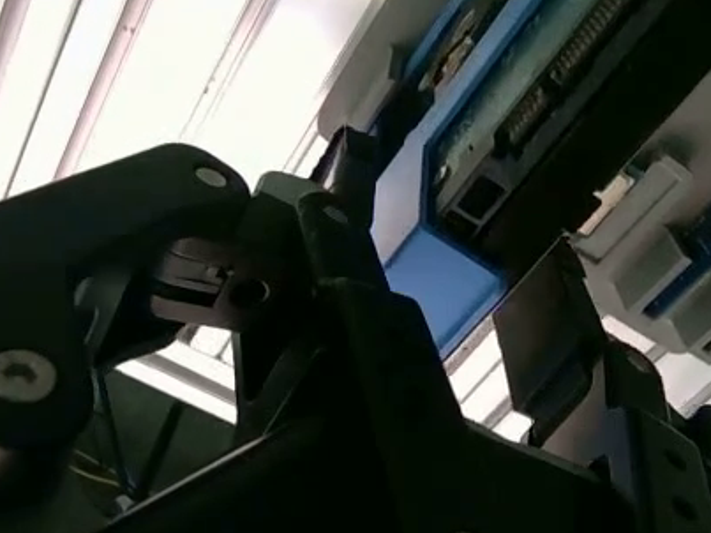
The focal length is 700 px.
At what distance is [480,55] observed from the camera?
0.157m

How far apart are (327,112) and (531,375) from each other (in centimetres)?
17.8

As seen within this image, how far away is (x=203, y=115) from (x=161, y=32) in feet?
0.117

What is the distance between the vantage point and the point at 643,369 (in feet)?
0.382

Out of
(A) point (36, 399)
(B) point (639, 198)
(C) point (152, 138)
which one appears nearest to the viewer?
(A) point (36, 399)

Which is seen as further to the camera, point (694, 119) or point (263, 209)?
point (694, 119)

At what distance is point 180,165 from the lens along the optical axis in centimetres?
10.4

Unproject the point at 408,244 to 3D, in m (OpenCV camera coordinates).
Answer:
(0.010, -0.004, 0.132)

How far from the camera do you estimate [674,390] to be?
1.143 feet

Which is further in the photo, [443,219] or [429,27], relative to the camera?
[429,27]

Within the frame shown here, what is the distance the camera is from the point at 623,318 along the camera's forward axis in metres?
0.317

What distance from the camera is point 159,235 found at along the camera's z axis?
0.093m

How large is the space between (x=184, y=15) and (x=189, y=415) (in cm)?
122.0

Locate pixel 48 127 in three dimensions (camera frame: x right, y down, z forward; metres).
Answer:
(-0.129, -0.059, 0.302)

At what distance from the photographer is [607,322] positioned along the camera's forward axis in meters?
0.329

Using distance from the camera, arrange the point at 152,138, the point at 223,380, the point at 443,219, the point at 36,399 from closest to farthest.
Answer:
1. the point at 36,399
2. the point at 443,219
3. the point at 152,138
4. the point at 223,380

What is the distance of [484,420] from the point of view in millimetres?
369

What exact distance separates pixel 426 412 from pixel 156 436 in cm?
136.7

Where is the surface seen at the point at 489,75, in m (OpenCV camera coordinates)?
(0.030, -0.042, 0.152)

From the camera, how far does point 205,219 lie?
99mm

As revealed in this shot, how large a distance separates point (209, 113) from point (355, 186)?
0.173 metres

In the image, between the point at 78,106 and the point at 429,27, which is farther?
the point at 78,106

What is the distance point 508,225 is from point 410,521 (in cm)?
7.8
